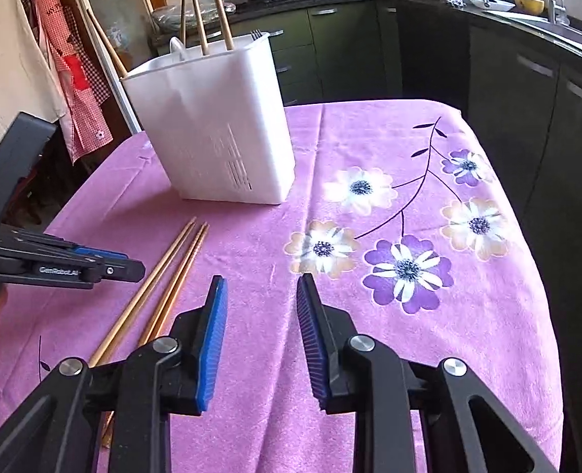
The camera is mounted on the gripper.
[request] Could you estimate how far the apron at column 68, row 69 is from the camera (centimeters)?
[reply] 87
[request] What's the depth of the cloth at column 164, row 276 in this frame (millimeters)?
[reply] 271
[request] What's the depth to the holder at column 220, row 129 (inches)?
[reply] 10
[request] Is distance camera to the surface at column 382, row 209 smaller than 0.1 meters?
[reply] No.
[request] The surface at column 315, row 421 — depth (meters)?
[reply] 0.17
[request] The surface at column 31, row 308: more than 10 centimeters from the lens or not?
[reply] Yes.
